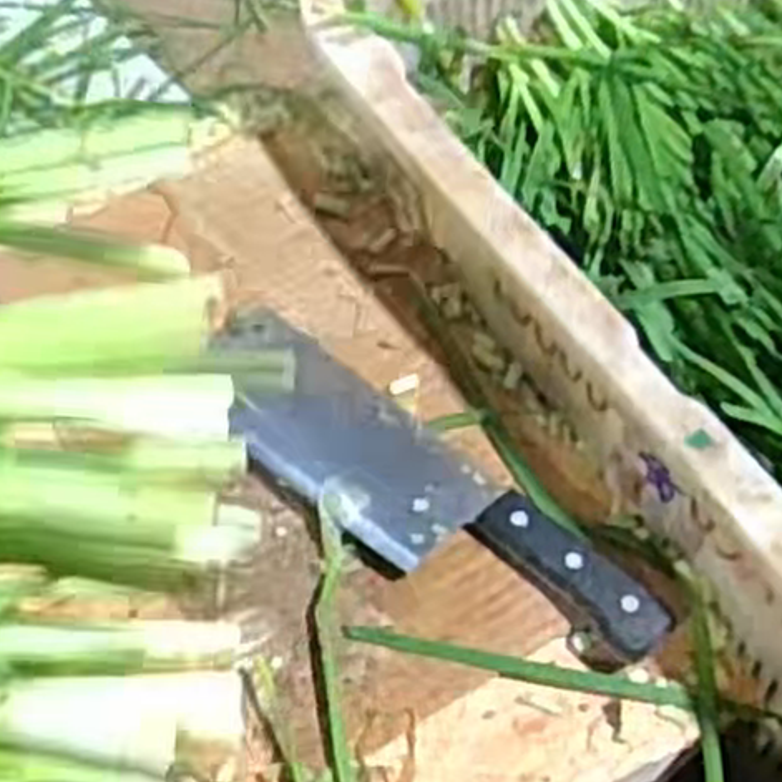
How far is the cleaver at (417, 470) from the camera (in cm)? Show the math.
Edges: (222, 336), (658, 654)
Physical size ~ 25.2 cm
Size in pixels = sqrt((658 - 222)**2 + (654 - 336)**2) = 540 px
Focal length ~ 1290 px
Distance = focal length * physical size / size in pixels = 1290 * 25.2 / 540 = 60.2 cm
